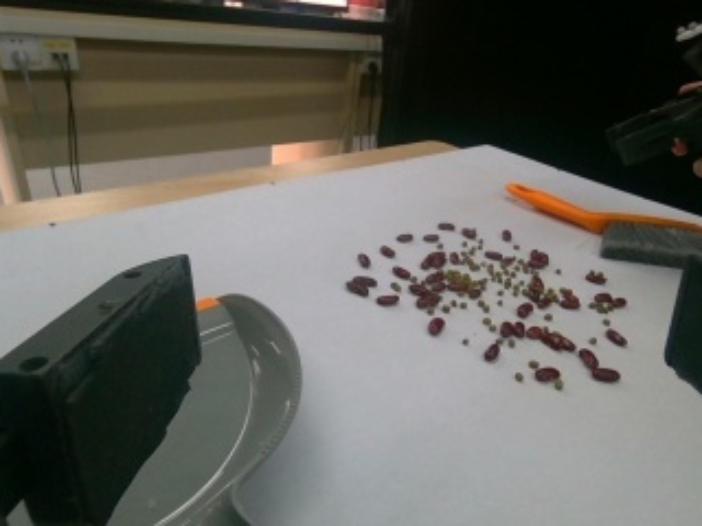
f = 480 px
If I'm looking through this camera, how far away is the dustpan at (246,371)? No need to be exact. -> 0.25 meters.
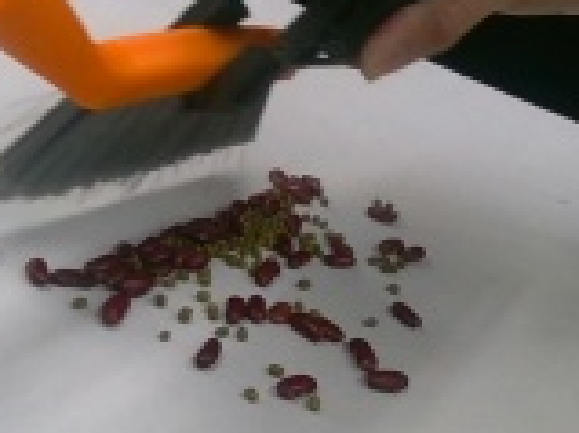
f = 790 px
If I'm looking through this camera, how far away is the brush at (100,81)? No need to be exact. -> 0.26 meters.
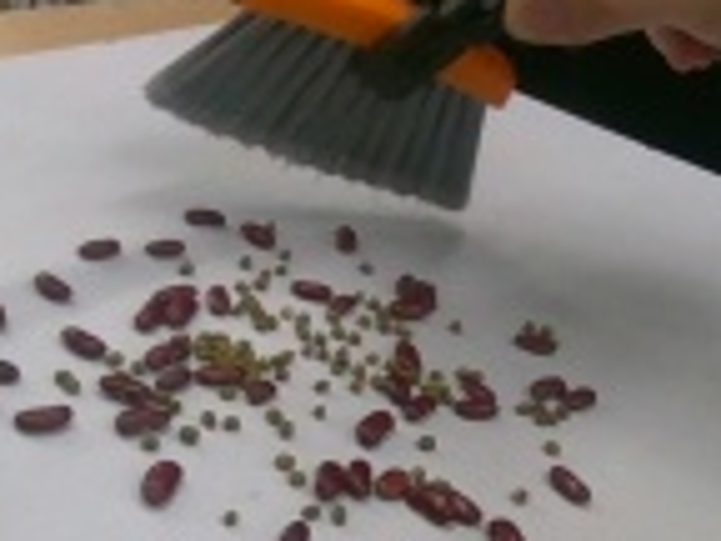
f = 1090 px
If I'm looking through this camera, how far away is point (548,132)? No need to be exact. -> 0.63 meters.
